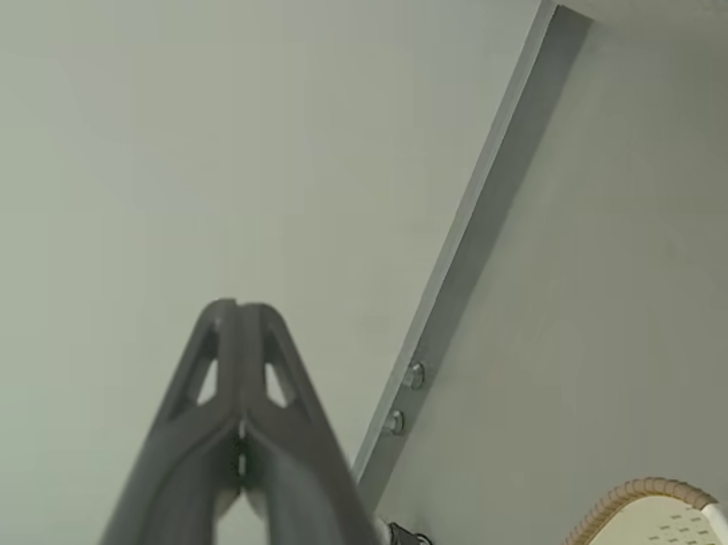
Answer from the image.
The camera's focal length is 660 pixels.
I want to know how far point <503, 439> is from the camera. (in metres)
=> 0.824 metres
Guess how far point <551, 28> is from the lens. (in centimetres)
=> 74.1 centimetres
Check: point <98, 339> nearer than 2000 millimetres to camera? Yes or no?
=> yes
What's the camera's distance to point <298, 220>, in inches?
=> 30.4 inches
